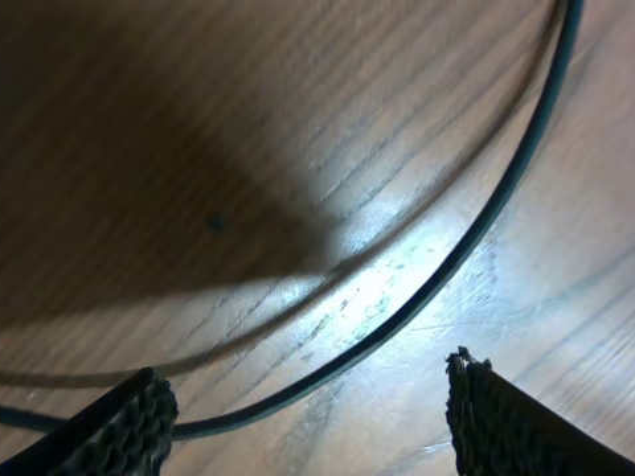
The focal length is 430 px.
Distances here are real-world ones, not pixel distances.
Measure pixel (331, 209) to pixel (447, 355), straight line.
~6.9 cm.
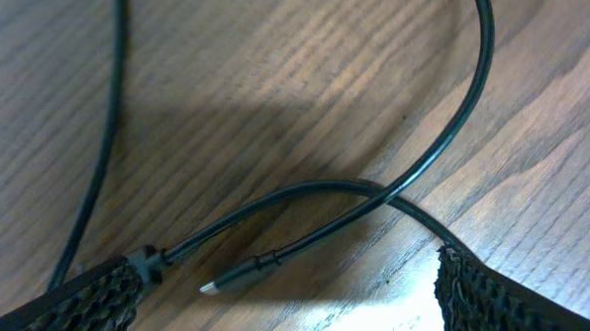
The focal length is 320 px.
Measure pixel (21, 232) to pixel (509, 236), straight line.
~19.4 cm.
